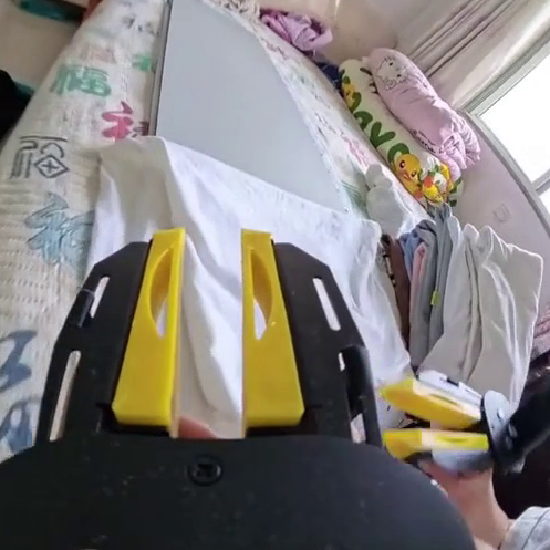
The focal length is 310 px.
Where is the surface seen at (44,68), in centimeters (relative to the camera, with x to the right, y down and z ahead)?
(-86.9, -78.6, 79.2)

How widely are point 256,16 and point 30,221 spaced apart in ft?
5.96

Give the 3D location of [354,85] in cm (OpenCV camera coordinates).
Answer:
(51.0, -106.5, 158.0)

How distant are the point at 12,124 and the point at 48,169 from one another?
0.35 metres

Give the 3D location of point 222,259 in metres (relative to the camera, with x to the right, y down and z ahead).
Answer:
(-0.056, -0.016, 0.334)

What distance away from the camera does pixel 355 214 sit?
0.74 metres

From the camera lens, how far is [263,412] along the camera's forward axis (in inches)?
2.65

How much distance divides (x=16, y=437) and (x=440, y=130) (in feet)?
5.37

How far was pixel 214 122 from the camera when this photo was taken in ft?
1.55

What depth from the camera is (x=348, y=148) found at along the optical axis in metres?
1.02

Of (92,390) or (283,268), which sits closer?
(92,390)

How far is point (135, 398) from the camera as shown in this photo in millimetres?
63

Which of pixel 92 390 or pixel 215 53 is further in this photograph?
pixel 215 53

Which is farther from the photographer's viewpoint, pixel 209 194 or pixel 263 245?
pixel 209 194

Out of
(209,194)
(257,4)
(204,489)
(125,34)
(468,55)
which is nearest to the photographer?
(204,489)

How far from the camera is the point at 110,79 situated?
14.64 inches

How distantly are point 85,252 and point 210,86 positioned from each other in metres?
0.47

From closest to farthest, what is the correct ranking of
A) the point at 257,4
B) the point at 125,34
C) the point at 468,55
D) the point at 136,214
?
1. the point at 136,214
2. the point at 125,34
3. the point at 257,4
4. the point at 468,55

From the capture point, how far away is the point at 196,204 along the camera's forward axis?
34.5cm

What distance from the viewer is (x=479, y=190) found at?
164.3cm

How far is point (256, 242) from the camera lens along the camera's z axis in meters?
0.11

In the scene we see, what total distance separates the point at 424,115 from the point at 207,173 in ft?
4.52

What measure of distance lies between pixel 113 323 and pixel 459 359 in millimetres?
649
